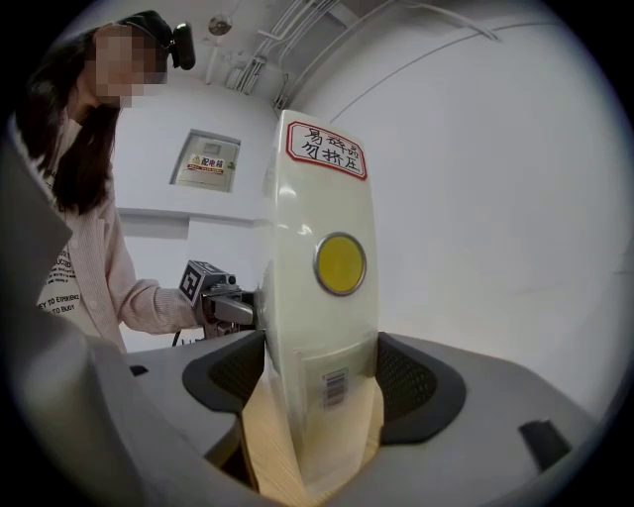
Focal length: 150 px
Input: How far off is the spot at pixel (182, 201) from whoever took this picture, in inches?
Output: Around 30.8 inches
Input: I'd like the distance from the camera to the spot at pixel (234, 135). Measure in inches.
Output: Around 40.9 inches
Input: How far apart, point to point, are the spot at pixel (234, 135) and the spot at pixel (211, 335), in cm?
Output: Around 157.0 centimeters
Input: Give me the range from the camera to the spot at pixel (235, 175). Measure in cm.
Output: Around 103.1 centimeters
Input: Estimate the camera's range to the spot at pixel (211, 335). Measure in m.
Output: Around 0.225 meters
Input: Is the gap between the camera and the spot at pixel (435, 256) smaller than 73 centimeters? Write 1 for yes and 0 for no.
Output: 1
